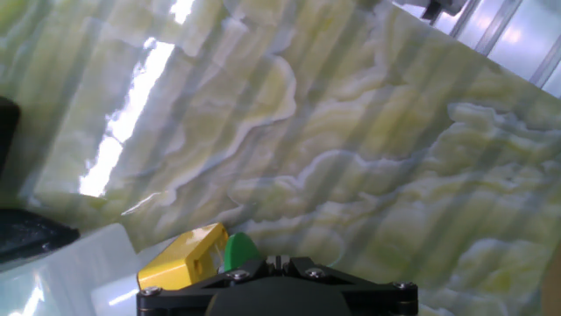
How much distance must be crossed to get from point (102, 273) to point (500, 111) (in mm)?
268

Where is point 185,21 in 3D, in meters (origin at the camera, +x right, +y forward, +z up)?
(-0.068, 0.275, 0.092)

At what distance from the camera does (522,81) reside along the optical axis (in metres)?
0.251

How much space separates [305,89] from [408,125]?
7.4 cm

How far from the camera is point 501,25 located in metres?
0.249

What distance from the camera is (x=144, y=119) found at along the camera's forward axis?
290 millimetres

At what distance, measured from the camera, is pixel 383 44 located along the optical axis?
26.0cm

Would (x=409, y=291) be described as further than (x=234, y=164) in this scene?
No

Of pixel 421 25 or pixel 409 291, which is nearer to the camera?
pixel 409 291

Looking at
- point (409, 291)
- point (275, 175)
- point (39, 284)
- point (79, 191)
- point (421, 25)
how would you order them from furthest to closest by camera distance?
point (79, 191) > point (275, 175) > point (421, 25) > point (39, 284) > point (409, 291)

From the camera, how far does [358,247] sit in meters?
0.281

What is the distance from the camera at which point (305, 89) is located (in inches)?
10.65

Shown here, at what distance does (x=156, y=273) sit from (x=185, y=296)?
10.6 cm

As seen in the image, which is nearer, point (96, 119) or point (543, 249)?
point (543, 249)

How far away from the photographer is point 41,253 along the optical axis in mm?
278

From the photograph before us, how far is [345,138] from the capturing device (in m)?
0.272

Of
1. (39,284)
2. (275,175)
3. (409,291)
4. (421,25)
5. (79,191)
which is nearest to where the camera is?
(409,291)

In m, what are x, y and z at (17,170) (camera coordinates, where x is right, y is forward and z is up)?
(-0.208, 0.310, -0.013)

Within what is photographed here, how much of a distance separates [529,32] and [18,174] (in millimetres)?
376

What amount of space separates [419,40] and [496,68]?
0.051 meters

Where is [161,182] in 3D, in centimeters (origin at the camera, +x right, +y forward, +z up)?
(-9.0, 29.5, -2.1)

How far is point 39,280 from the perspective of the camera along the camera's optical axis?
23.0 centimetres

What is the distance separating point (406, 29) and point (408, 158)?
8.4 cm
